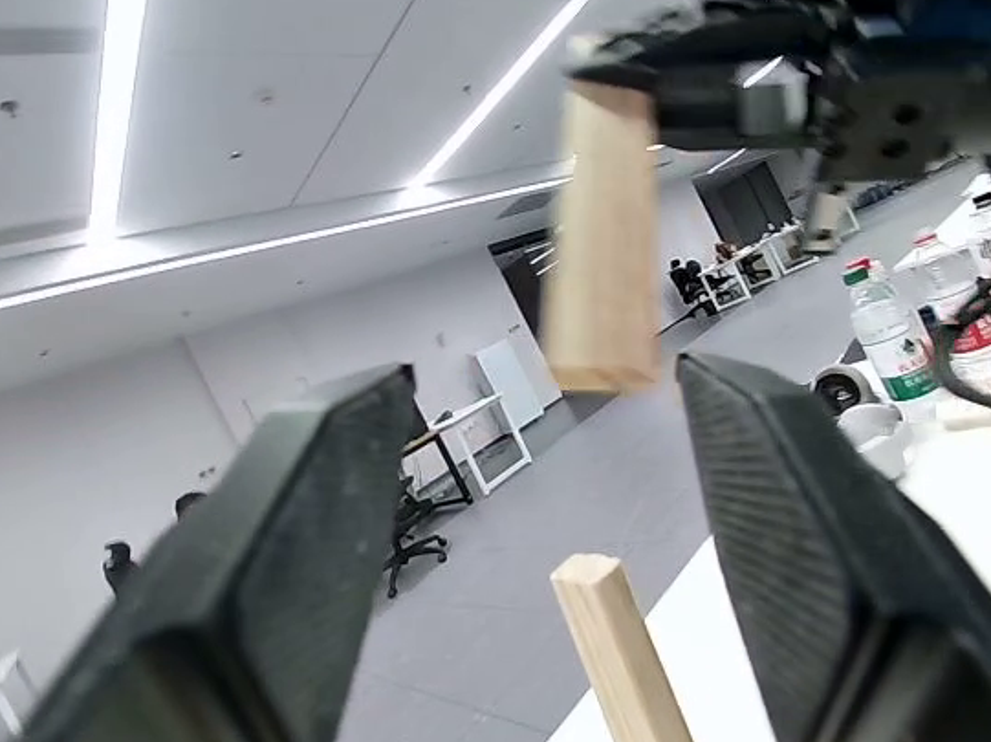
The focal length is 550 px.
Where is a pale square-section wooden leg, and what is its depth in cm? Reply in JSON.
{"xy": [634, 691], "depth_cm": 23.0}
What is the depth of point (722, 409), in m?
0.080
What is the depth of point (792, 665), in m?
0.066
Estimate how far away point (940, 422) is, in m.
0.712
